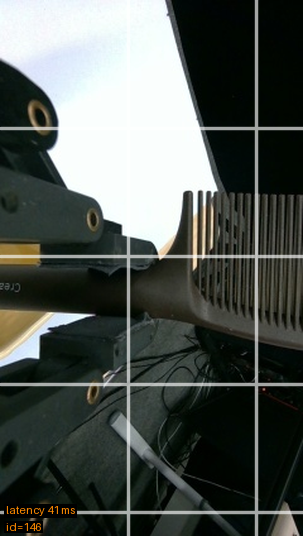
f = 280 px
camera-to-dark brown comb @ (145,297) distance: 0.095 meters
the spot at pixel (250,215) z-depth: 0.092 meters
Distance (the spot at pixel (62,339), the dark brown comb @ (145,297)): 0.031 meters
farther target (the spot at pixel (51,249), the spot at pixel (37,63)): The spot at pixel (37,63)
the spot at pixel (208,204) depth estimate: 0.095 meters
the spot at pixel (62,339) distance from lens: 0.078 meters
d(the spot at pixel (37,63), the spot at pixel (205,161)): 0.267 meters
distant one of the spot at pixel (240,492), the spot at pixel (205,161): The spot at pixel (240,492)
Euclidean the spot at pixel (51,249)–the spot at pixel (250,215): 0.065 meters
